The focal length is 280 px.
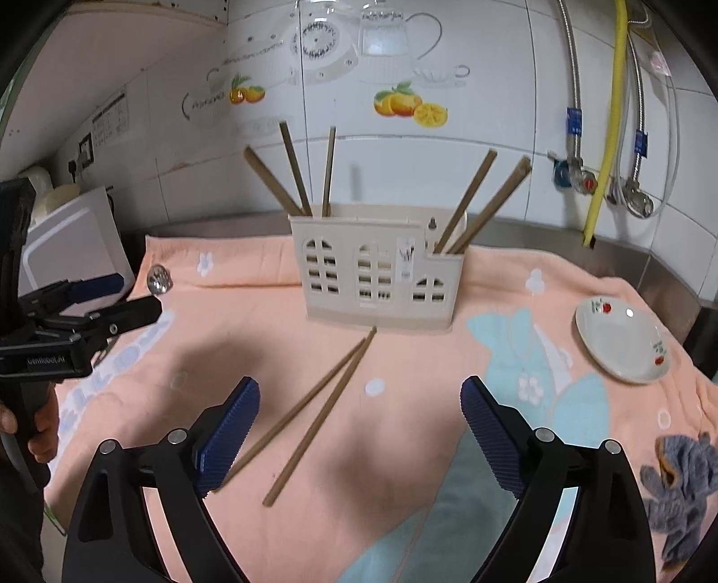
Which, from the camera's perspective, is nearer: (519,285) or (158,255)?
(519,285)

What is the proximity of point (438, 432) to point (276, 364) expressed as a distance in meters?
0.190

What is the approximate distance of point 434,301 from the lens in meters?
0.309

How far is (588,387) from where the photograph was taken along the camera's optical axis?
0.233 m

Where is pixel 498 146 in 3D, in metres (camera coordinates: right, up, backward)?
(0.194, 0.220, -0.301)

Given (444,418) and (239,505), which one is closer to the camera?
(239,505)

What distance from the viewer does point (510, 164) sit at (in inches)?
12.27

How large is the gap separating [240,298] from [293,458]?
11.28 inches

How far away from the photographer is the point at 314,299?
13.66 inches

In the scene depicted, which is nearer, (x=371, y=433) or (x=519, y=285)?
(x=371, y=433)

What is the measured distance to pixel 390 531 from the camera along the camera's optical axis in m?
0.155

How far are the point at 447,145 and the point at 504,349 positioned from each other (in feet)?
0.915

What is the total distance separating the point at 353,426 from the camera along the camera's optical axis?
23.7 centimetres

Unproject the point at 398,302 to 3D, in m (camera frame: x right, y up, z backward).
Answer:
(0.047, 0.003, -0.317)

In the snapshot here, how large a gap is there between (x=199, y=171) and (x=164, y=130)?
12.8 centimetres

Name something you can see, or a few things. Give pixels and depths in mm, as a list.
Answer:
- holder (382, 268): 293 mm

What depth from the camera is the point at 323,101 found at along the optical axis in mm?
306

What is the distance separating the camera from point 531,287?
1.219 ft
